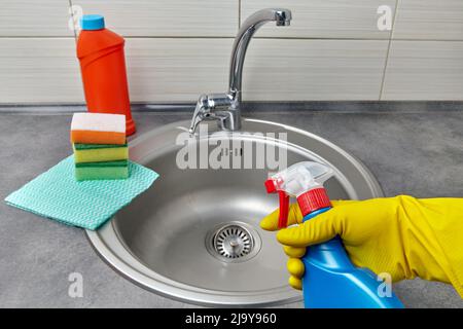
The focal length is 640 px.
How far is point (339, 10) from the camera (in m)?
1.31
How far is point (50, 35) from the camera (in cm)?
130.0
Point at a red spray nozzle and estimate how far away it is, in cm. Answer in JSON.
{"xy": [282, 203], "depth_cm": 94.9}
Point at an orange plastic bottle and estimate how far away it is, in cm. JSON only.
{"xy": [104, 69], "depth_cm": 118.5}
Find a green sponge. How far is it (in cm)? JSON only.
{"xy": [100, 152], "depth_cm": 109.3}
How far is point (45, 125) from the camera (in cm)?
133.2
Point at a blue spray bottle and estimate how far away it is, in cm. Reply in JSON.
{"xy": [330, 254], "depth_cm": 87.3}
